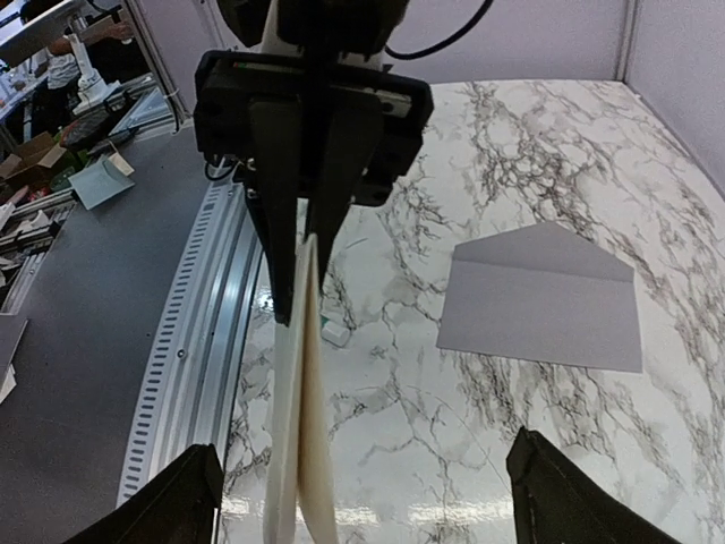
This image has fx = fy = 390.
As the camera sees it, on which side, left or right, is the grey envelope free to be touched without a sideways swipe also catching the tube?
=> right
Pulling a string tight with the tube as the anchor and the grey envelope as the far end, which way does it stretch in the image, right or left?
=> right
